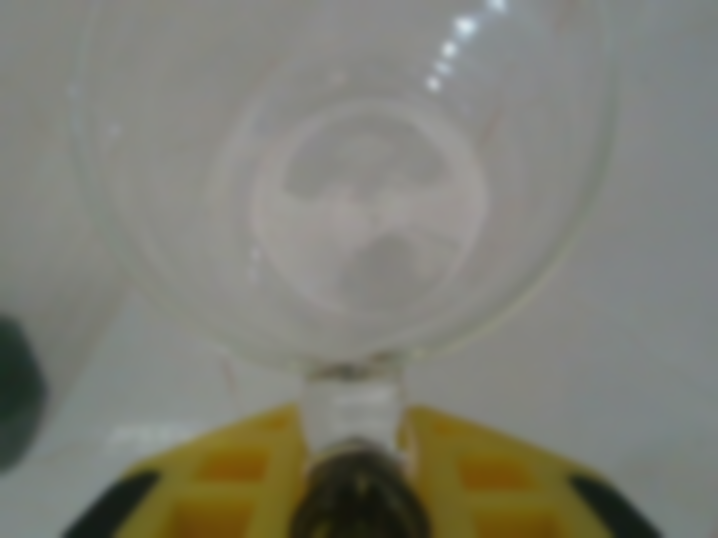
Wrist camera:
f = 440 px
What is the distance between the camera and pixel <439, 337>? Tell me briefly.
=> Estimated at 170 millimeters.
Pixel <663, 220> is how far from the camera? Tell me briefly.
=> Roughly 197 millimeters.
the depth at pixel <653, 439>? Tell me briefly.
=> I'd say 203 millimeters.
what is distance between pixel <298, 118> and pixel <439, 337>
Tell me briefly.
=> ~99 millimeters
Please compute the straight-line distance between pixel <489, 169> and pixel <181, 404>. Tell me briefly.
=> Approximately 169 millimeters.
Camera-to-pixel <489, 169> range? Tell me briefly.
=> 162 millimeters or so.
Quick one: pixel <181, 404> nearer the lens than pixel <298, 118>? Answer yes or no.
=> No
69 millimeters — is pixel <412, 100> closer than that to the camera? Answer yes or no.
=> No
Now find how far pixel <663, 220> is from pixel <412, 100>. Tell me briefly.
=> Close to 130 millimeters.
